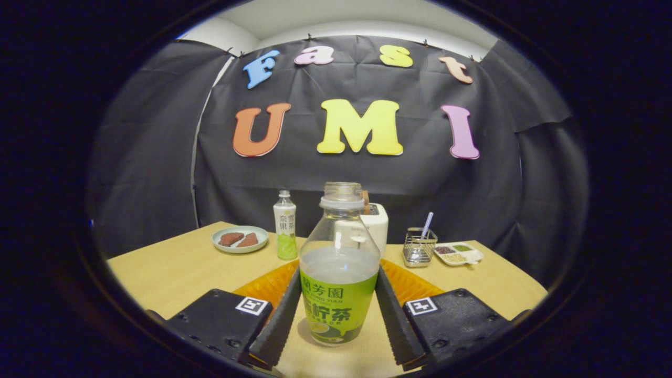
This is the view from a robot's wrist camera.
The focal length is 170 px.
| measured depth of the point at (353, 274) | 9.0 centimeters. |
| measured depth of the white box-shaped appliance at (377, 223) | 35.1 centimeters. |
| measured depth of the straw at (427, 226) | 45.4 centimeters. |
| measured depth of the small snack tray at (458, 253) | 40.4 centimeters. |
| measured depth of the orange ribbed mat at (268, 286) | 8.3 centimeters. |
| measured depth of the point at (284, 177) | 65.5 centimeters. |
